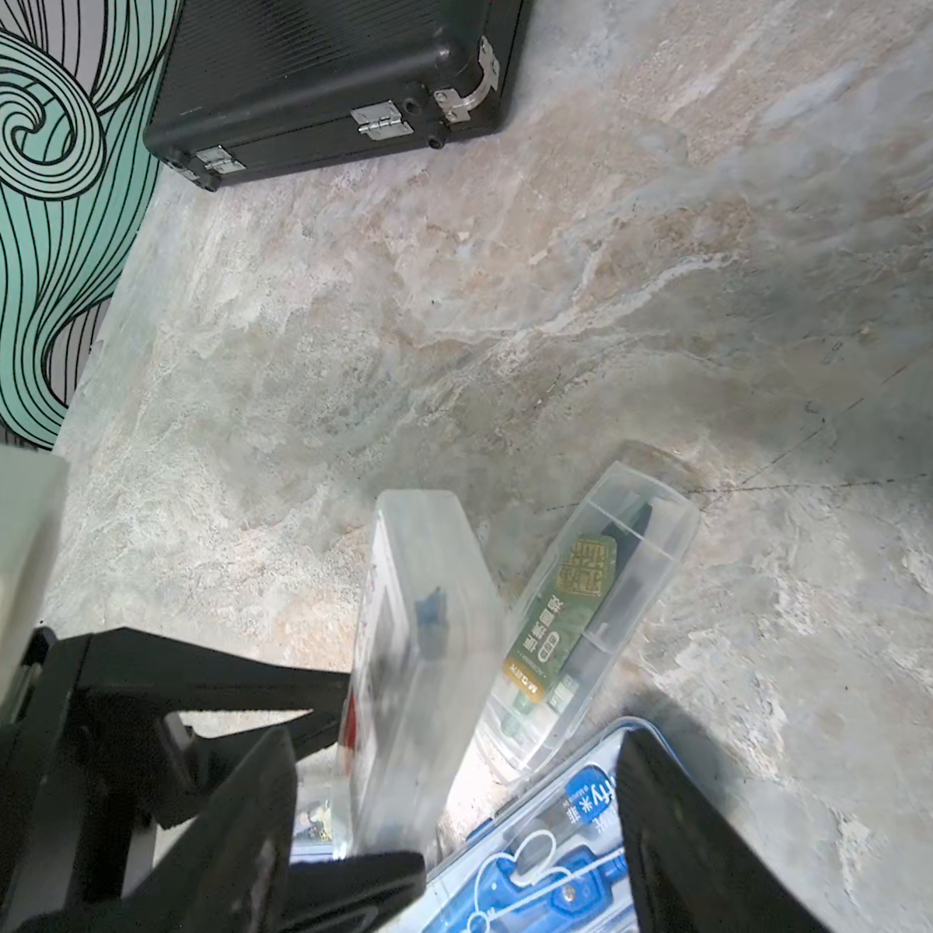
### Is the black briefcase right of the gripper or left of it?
left

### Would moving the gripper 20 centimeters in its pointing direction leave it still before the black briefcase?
yes

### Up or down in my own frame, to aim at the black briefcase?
up

